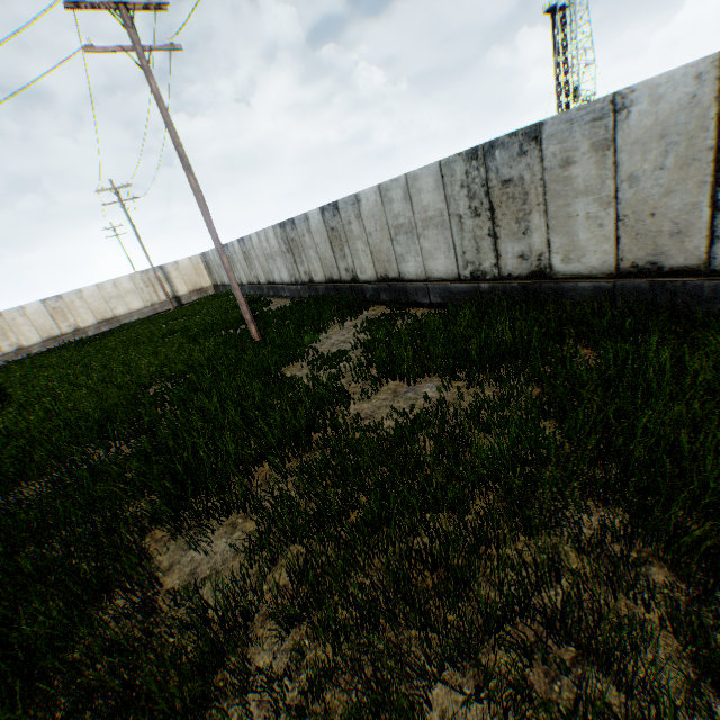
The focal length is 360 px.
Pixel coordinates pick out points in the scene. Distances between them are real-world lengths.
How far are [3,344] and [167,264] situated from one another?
1261 centimetres

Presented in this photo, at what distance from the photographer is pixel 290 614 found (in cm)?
314

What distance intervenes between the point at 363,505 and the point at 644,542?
2.58 metres

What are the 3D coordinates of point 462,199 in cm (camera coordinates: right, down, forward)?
(243, -379, 852)

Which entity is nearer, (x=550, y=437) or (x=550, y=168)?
(x=550, y=437)

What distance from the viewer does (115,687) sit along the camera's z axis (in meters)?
2.79

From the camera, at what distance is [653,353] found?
4820mm

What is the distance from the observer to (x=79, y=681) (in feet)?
10.2

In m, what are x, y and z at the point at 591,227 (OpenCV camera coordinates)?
(4.26, -2.44, 6.63)

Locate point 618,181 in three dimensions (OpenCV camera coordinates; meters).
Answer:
(4.32, -2.98, 6.02)

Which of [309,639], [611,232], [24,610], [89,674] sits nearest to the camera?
[309,639]

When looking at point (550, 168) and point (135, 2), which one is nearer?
point (550, 168)

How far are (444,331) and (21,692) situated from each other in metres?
8.02

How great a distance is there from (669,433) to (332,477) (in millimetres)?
3633

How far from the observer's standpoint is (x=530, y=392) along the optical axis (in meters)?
5.14

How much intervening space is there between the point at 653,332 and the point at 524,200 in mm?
3546

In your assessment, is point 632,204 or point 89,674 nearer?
point 89,674

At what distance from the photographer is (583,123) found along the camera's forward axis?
239 inches

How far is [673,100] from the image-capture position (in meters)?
5.12

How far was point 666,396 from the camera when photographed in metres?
4.11

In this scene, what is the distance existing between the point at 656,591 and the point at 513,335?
4.43 m

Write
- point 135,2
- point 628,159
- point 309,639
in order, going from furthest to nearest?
point 135,2, point 628,159, point 309,639

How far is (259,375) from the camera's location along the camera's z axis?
9406 mm
